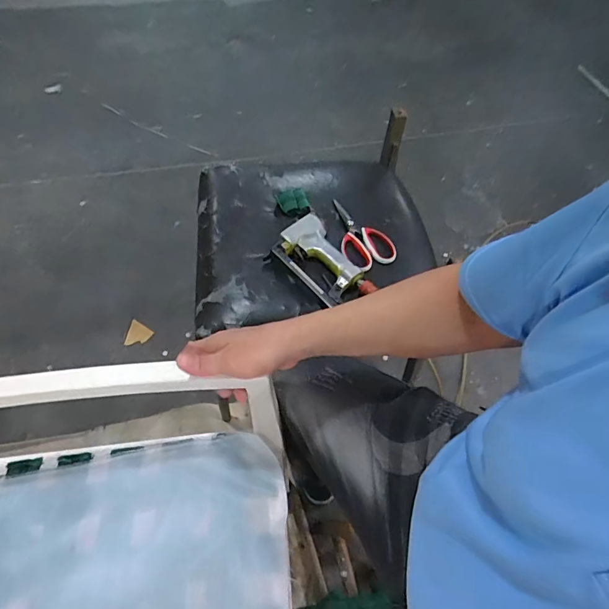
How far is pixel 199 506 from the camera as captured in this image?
0.587 meters

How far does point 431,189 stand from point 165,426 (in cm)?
117.1

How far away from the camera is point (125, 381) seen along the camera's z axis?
0.490m

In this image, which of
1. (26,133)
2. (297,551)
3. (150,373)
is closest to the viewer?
(150,373)

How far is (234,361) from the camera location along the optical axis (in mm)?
457

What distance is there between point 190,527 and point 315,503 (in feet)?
1.663

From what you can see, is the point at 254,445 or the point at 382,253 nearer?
the point at 254,445

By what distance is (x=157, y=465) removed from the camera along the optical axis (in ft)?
2.005

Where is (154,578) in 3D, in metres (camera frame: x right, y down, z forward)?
(-0.196, 0.357, 0.545)

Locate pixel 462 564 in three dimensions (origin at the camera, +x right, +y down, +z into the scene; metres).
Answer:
(0.123, 0.203, 0.327)

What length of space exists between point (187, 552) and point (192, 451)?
0.426 ft

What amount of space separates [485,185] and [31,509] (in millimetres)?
1675

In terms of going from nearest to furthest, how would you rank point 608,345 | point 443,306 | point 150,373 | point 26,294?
point 608,345 < point 443,306 < point 150,373 < point 26,294

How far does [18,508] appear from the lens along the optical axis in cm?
58.0

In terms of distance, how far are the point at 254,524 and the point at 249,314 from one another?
0.326 meters

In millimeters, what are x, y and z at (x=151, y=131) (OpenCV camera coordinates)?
(-617, -697, 1689)

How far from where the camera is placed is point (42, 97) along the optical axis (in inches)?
69.17

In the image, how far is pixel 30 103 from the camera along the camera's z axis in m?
1.743

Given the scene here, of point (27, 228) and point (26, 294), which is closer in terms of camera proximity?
point (26, 294)

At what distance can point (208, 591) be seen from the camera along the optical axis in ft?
1.782

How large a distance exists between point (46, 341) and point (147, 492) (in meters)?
0.919

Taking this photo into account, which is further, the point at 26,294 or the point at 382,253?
the point at 26,294

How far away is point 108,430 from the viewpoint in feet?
3.420
